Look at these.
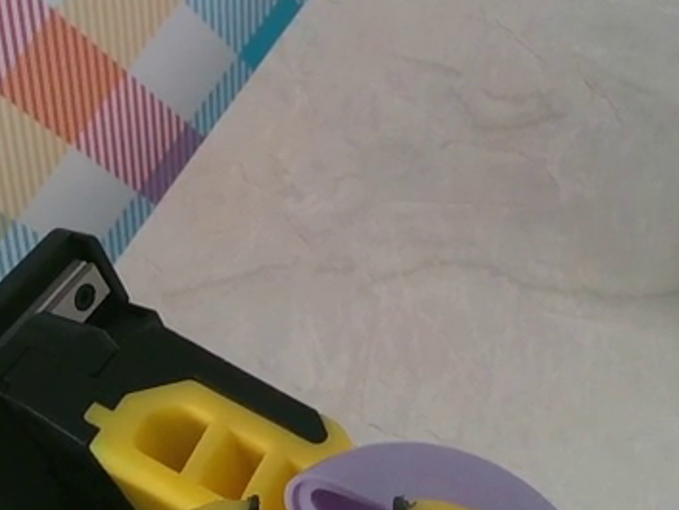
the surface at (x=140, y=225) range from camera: 78 cm.
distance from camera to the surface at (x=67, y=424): 12 cm.
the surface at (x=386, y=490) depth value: 10 cm.
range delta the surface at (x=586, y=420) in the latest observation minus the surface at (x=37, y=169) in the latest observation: -28 cm.
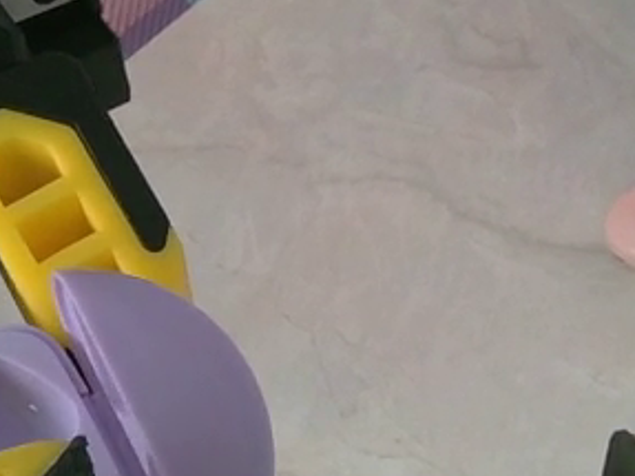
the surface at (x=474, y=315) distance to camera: 50 cm.
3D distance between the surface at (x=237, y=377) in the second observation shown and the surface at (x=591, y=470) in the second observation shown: 36 cm.
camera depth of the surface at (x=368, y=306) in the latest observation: 53 cm.
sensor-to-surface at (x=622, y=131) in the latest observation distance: 52 cm.
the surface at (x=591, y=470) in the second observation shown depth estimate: 43 cm.
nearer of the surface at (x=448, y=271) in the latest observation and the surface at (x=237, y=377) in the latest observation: The surface at (x=237, y=377) in the latest observation.
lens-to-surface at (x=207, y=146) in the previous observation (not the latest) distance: 70 cm.
